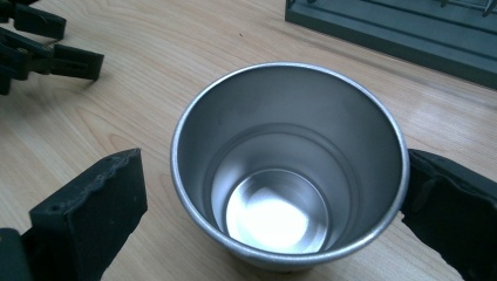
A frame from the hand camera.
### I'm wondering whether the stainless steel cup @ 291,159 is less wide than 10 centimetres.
Yes.

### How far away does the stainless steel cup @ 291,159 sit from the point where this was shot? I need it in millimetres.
The stainless steel cup @ 291,159 sits about 155 millimetres away.

